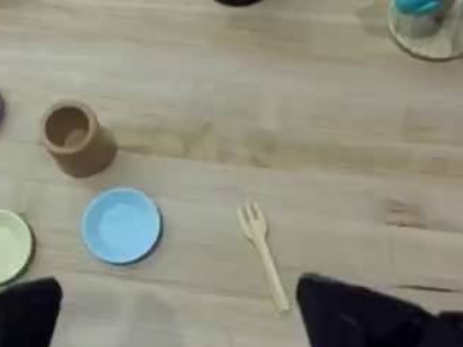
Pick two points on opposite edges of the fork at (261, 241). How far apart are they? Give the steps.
Physical size ≈ 11.3 cm
Endpoints: (245, 203), (290, 309)
Size in pixels = √((290 − 245)² + (309 − 203)²) = 115 px
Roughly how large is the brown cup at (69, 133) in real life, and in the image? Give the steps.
Physical size ≈ 7.8 cm
Endpoints: (48, 110), (103, 169)
Size in pixels = √((103 − 48)² + (169 − 110)²) = 81 px
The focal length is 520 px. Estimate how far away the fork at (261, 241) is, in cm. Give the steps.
Distance = focal length × physical size ÷ size in pixels = 520 × 11.3 ÷ 115 = 51.1 cm
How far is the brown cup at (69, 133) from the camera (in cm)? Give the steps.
Distance = focal length × physical size ÷ size in pixels = 520 × 7.8 ÷ 81 = 50.1 cm
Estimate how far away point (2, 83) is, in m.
0.595
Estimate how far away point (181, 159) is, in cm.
54.6
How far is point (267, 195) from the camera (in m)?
0.527
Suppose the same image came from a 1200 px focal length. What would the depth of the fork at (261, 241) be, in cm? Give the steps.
Distance = focal length × physical size ÷ size in pixels = 1200 × 11.3 ÷ 115 = 117.9 cm
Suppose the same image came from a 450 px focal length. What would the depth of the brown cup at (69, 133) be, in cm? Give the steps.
Distance = focal length × physical size ÷ size in pixels = 450 × 7.8 ÷ 81 = 43.3 cm
